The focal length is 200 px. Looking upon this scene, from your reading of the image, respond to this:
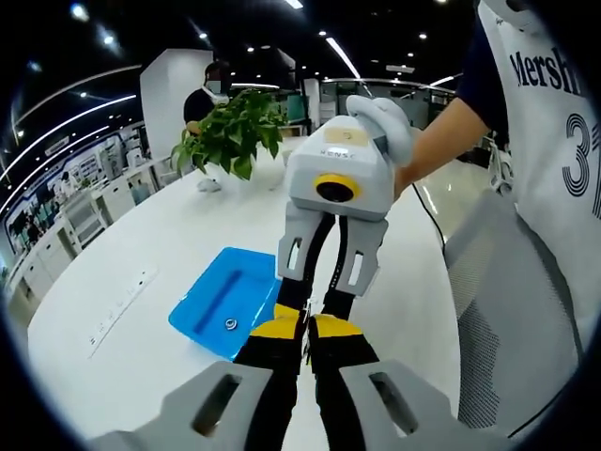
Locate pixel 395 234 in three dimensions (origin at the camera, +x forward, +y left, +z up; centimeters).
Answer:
(39.6, -19.8, -1.8)

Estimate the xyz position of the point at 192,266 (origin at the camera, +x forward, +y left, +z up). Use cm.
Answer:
(35.8, 23.3, -8.4)

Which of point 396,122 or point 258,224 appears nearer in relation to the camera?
point 396,122

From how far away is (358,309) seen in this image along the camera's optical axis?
0.854 ft

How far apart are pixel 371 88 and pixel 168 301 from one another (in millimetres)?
6455

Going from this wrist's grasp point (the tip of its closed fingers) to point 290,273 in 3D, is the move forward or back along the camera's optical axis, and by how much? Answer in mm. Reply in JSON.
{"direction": "forward", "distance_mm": 36}

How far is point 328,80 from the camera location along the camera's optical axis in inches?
191.21

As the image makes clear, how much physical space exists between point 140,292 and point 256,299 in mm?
270

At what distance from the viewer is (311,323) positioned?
0.110m

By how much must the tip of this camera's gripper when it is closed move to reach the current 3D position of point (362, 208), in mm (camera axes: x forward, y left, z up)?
(17, -36, 71)

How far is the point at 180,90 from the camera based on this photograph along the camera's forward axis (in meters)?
2.294

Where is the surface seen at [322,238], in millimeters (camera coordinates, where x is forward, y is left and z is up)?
(166, -16, -10)

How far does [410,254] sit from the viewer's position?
0.339 metres

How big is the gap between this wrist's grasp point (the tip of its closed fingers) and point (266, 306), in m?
0.150

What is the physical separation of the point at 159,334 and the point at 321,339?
307 millimetres

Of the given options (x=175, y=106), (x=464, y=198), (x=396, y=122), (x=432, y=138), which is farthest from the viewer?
(x=175, y=106)

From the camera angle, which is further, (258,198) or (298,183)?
(258,198)

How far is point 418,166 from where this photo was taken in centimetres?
19.6

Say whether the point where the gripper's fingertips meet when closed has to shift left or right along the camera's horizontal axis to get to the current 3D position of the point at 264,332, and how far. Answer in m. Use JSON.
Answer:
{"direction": "left", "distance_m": 0.023}

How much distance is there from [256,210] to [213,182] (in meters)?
0.284

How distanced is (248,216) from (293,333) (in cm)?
45.1

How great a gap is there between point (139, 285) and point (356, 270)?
1.442 feet

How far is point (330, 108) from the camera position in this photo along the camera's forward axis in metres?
5.417

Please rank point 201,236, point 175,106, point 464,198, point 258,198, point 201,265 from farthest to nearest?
point 175,106, point 464,198, point 258,198, point 201,236, point 201,265

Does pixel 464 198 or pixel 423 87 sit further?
pixel 423 87

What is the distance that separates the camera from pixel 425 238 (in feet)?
1.221

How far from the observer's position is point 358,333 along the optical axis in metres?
0.082
